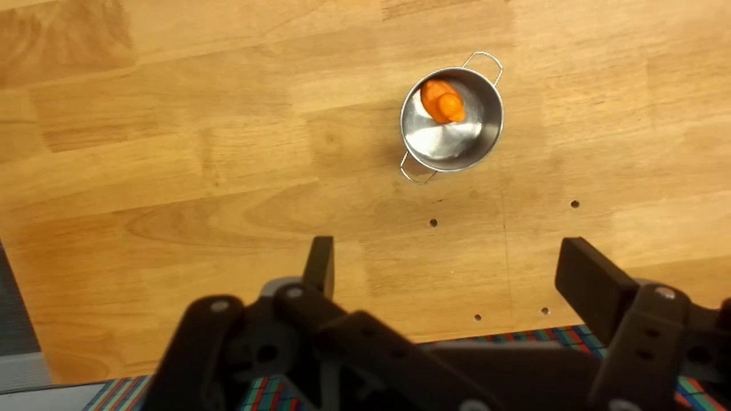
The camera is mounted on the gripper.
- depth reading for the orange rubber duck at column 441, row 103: 42 centimetres
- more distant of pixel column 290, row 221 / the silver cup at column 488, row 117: pixel column 290, row 221
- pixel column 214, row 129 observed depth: 47 centimetres
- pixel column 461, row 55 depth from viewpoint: 44 centimetres
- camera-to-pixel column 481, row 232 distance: 48 centimetres
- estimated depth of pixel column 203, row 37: 44 centimetres
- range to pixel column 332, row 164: 47 centimetres
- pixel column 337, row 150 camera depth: 47 centimetres
